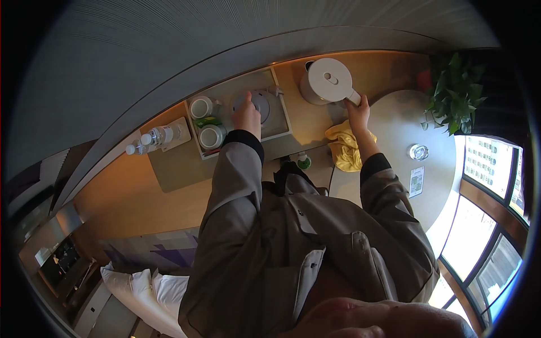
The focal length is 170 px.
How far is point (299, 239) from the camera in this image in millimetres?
217

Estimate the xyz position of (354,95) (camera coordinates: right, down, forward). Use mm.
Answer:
(236, -228, 403)

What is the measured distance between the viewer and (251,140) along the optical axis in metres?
0.376

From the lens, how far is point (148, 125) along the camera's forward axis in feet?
1.944

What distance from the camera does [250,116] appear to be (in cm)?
41.6

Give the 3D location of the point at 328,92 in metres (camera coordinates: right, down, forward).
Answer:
(0.157, -0.227, 0.404)

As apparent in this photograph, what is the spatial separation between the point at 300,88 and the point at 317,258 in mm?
541

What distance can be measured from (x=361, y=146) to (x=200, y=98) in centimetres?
51.2

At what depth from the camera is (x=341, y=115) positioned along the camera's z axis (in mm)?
571

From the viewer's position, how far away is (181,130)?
57.6 centimetres

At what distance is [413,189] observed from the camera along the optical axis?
604 millimetres

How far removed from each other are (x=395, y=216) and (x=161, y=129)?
649 mm

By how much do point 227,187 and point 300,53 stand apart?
416mm

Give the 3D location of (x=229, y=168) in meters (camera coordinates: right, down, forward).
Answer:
(-0.072, -0.017, 0.303)

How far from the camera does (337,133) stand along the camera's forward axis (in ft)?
1.852

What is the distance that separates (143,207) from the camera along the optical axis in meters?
1.568

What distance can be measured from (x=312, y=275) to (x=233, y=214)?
0.145 metres
